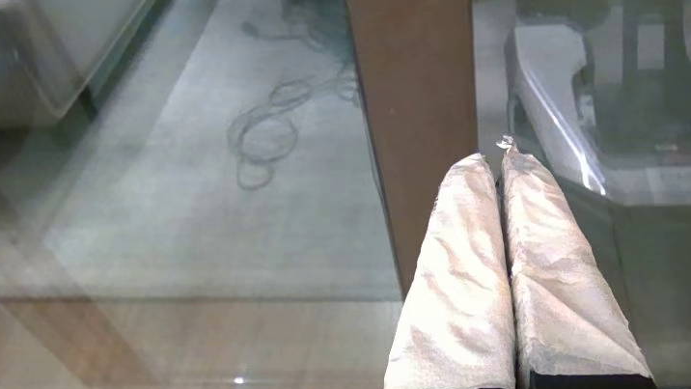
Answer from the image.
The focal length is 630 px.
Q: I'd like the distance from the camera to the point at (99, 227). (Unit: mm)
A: 766 mm
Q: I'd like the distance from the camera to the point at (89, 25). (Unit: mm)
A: 553 mm
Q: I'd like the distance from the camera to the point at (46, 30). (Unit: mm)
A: 560 mm
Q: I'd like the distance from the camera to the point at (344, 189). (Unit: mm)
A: 687 mm
